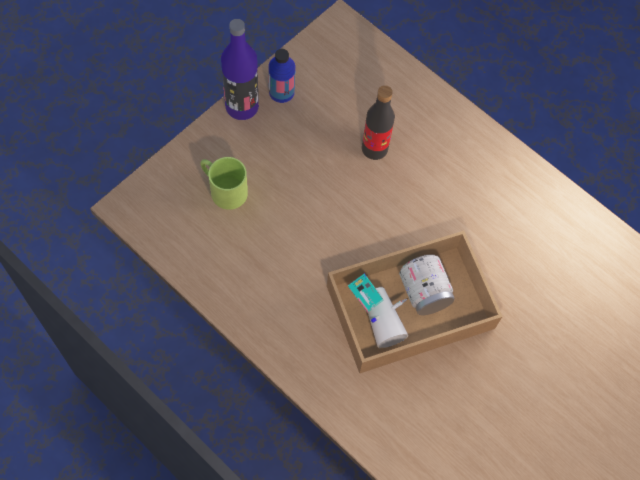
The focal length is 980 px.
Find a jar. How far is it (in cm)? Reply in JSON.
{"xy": [427, 284], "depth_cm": 196.1}
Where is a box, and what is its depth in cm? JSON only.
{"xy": [365, 293], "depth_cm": 195.0}
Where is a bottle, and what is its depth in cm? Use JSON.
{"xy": [240, 74], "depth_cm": 203.9}
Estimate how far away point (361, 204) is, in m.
2.13
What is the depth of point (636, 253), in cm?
210.7
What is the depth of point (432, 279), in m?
1.96
